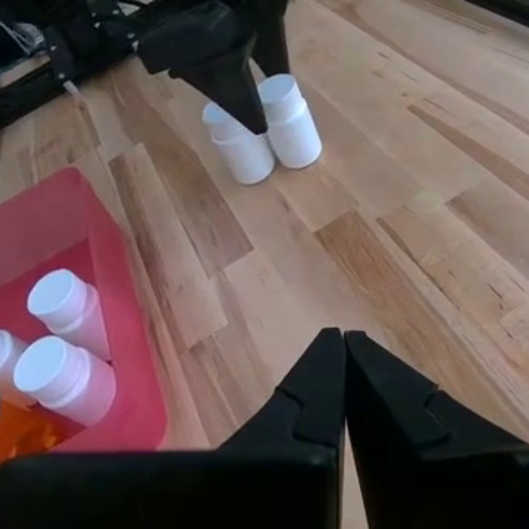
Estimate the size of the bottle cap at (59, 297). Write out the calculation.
Real size ≈ 3.5 cm
Edges: (42, 320), (76, 276)
Size in pixels = √((76 − 42)² + (320 − 276)²) = 56 px
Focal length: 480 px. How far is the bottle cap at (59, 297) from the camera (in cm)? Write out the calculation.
Depth = focal length × real size / size in pixels = 480 × 3.5 / 56 = 30.0 cm
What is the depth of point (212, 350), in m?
0.34
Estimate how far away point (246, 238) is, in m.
0.39
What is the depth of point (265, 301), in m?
0.35
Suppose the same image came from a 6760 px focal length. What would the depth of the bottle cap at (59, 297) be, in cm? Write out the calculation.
Depth = focal length × real size / size in pixels = 6760 × 3.5 / 56 = 422.5 cm
